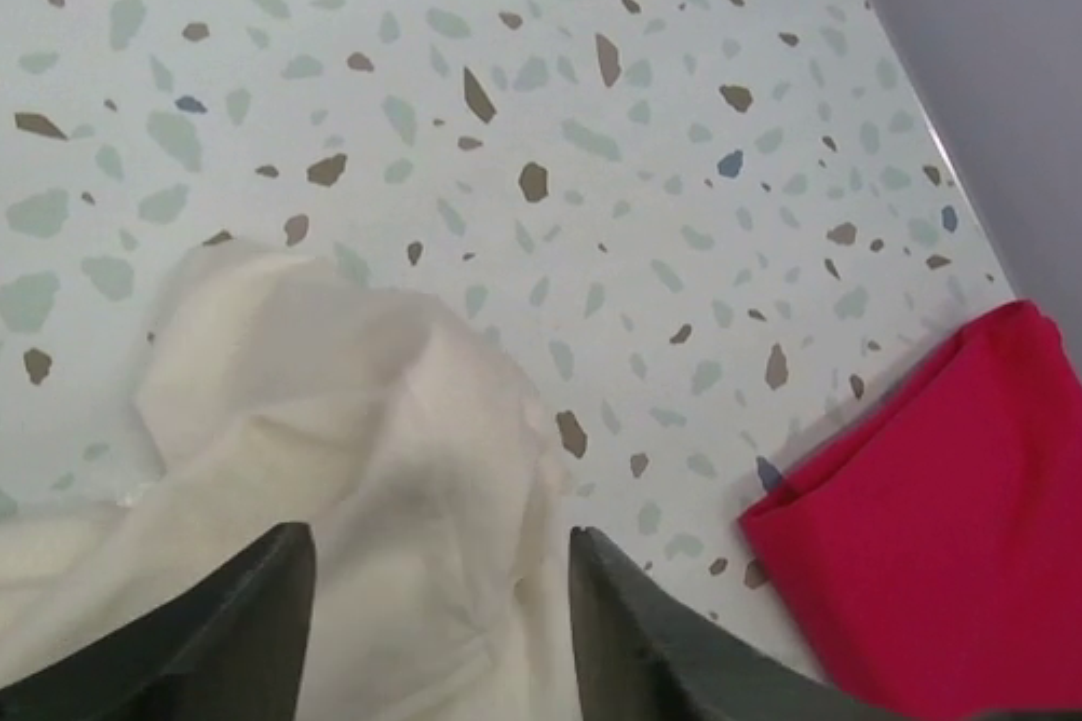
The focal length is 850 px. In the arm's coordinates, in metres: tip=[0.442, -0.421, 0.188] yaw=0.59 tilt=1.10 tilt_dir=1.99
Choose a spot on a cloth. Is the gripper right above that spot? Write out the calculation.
Cloth: at (962, 553)
Going straight down, the gripper lands at: (300, 573)
Offset right in the picture ≈ 0.290 m
Offset up in the picture ≈ 0.012 m
Picture right, in the arm's axes = (cos(yaw), sin(yaw)) = (cos(0.59), sin(0.59)) = (0.831, 0.556)
Picture up, in the arm's axes = (-sin(yaw), cos(yaw)) = (-0.556, 0.831)
Move = offset right × picture right + offset up × picture up = 0.290 × (0.831, 0.556) + 0.012 × (-0.556, 0.831) = (0.234, 0.171) m
Goal = tip + move = (0.442, -0.421) + (0.234, 0.171) = (0.676, -0.250) m
Length of the move = √(0.234² + 0.171²) = 0.290 m
Lined up (within 0.02 m)? 0.290 ≥ 0.02, so no
